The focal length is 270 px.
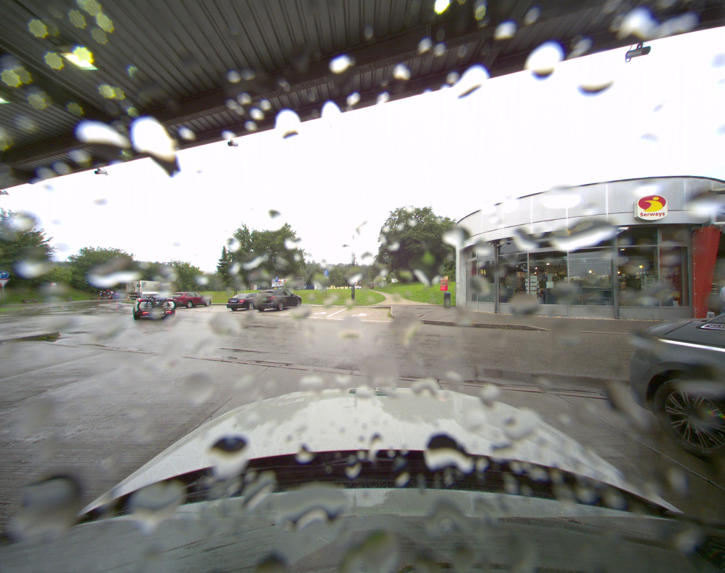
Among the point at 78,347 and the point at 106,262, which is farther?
the point at 106,262

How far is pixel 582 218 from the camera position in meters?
11.1

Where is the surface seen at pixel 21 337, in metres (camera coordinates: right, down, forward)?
(-10.58, 1.60, 8.29)

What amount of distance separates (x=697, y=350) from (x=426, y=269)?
4117 cm

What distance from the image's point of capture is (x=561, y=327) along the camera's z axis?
9.45 metres

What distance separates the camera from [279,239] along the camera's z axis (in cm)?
5030

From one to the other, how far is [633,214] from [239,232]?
55.6 m

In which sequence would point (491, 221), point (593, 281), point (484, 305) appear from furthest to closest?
point (593, 281)
point (484, 305)
point (491, 221)

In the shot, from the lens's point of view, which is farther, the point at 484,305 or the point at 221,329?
the point at 484,305

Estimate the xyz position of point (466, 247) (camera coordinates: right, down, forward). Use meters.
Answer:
(5.85, -2.20, 16.04)

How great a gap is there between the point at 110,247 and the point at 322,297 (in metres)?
60.0

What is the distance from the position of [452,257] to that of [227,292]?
118 feet

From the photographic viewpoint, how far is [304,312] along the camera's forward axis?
18.6 m

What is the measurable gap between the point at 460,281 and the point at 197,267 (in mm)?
83218

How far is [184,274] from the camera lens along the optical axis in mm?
71464

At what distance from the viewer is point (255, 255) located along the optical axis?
5294 centimetres

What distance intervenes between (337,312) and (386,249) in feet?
99.4

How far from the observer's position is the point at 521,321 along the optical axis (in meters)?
10.0

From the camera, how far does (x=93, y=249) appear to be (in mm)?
55741

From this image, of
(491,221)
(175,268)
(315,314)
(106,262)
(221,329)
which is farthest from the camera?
(175,268)

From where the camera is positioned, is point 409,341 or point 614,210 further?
point 614,210

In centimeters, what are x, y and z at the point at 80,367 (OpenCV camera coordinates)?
(-574, 163, 542)

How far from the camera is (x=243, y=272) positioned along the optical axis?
52.9 m
